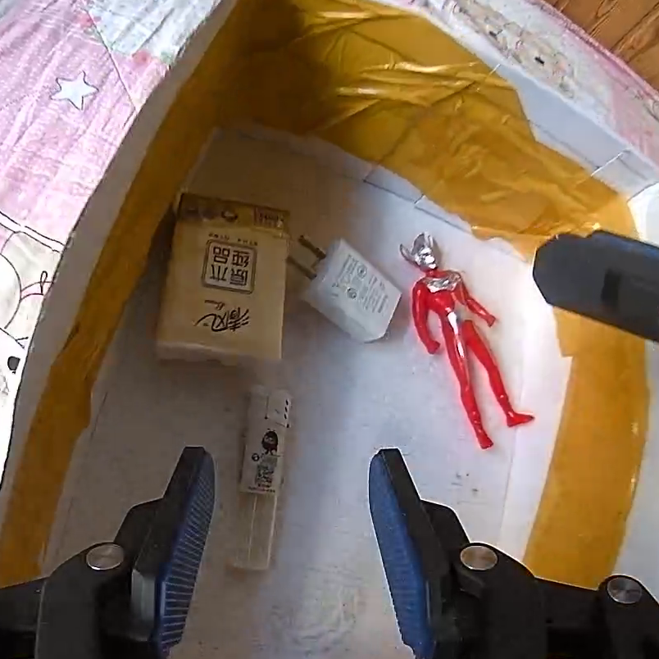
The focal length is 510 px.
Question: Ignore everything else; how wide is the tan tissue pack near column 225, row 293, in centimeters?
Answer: ~5.3 centimeters

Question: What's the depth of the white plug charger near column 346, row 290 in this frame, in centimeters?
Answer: ~23.9 centimeters

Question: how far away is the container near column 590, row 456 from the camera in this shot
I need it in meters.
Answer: ~0.207 meters

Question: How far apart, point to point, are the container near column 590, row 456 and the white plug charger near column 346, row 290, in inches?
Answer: ~5.8 inches

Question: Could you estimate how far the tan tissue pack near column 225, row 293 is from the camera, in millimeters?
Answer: ~216 millimeters

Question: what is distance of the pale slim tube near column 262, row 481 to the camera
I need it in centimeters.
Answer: ~22.0 centimeters

